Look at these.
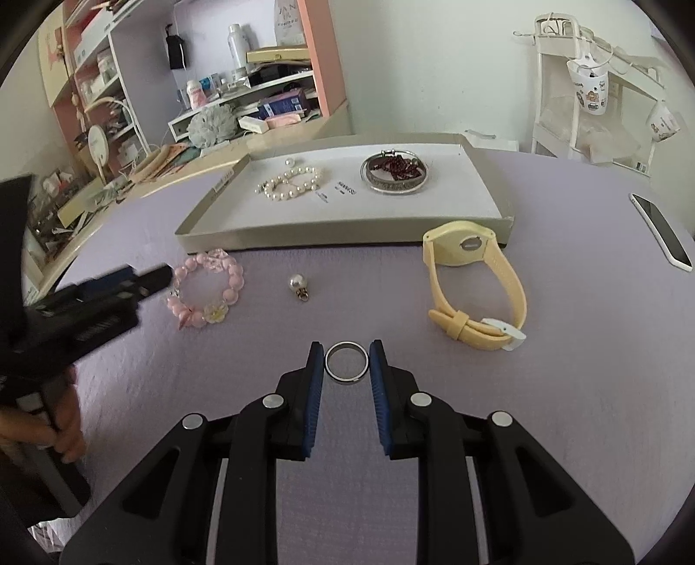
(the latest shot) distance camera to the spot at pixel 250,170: 0.335 m
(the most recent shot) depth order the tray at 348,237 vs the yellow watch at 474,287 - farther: The tray
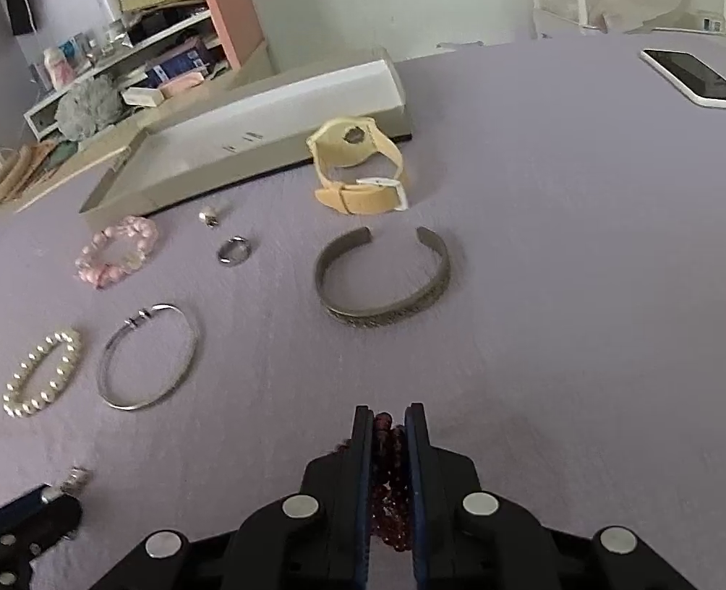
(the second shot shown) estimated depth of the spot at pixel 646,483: 0.122 m
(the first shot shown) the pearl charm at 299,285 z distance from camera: 0.179 m
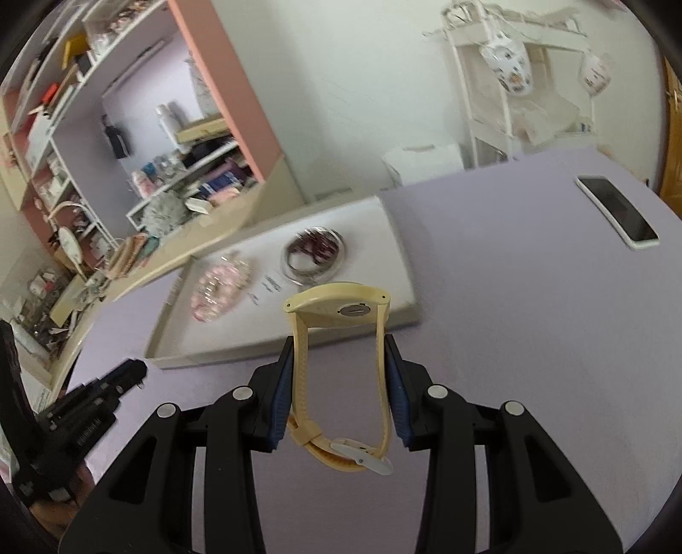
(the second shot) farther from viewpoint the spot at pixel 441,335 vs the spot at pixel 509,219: The spot at pixel 509,219
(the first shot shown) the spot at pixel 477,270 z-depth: 0.171 m
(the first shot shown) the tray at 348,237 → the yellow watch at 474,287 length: 0.097 m
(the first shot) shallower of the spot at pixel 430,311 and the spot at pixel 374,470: The spot at pixel 374,470
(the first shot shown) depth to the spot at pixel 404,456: 0.062 m
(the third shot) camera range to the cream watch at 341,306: 0.120 m
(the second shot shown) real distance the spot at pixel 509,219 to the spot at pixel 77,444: 0.266 m
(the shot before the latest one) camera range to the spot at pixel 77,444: 0.196 m
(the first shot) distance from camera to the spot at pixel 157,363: 0.159 m
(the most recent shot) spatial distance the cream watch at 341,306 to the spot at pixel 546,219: 0.250 m
